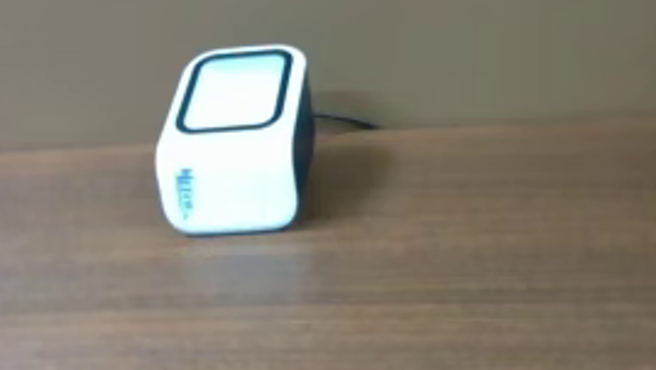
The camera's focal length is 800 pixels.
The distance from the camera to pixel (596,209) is 48.5 centimetres.
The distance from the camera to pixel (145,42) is 65.8 centimetres.
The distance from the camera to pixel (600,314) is 39.7 centimetres.
